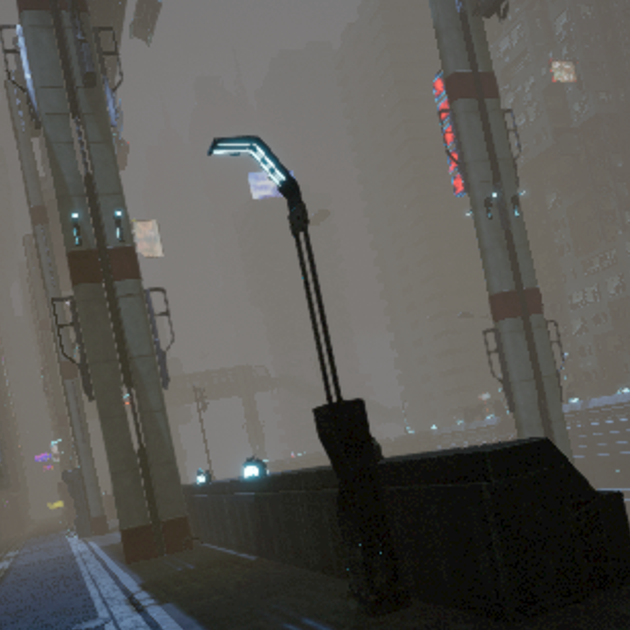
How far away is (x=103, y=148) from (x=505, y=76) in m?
72.5

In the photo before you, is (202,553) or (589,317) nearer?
(202,553)

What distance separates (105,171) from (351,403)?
53.6 ft

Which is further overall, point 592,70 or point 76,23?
point 592,70

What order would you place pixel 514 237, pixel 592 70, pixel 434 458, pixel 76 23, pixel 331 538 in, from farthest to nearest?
pixel 592 70 > pixel 514 237 > pixel 76 23 > pixel 331 538 > pixel 434 458

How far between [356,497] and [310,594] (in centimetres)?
285

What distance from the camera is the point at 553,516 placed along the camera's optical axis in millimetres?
7606

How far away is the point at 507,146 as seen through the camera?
96.2 ft

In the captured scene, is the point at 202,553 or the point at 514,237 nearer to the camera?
the point at 202,553

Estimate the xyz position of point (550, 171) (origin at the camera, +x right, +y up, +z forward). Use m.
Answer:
(27.05, 15.47, 83.05)

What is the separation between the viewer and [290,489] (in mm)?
13433

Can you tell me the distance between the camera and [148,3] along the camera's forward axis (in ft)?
165

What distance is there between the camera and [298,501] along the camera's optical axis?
1265 centimetres

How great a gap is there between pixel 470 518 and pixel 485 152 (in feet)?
76.7

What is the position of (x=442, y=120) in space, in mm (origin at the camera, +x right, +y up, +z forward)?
(5328, 7907, 30882)

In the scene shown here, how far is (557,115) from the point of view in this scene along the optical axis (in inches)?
3138

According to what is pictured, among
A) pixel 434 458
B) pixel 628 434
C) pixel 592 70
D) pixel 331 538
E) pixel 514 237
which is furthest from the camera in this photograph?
pixel 592 70

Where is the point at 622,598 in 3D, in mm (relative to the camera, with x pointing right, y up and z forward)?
(3586, -3324, 7371)

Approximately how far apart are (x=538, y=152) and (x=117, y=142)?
162ft

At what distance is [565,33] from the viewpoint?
249 feet

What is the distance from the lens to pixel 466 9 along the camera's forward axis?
30.3 meters

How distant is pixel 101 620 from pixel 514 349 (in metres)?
20.1

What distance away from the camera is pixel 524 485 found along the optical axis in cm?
756
